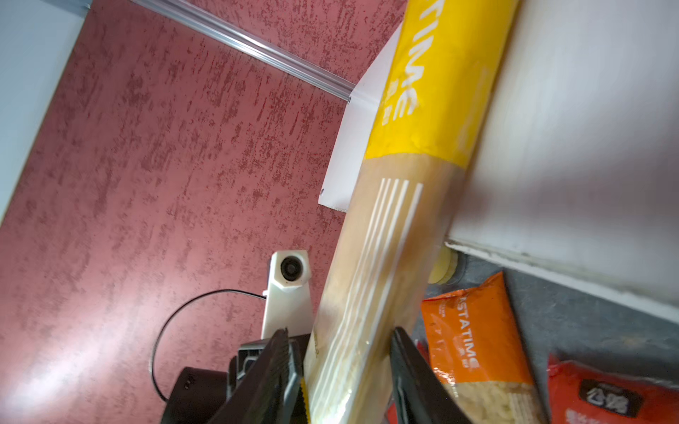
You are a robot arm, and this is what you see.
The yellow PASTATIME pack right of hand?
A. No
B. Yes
B. Yes
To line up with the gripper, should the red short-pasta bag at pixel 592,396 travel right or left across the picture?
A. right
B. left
B. left
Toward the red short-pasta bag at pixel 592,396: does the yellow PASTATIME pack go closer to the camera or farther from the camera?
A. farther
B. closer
A. farther
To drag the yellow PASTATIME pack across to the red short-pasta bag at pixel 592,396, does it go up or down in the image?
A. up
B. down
B. down
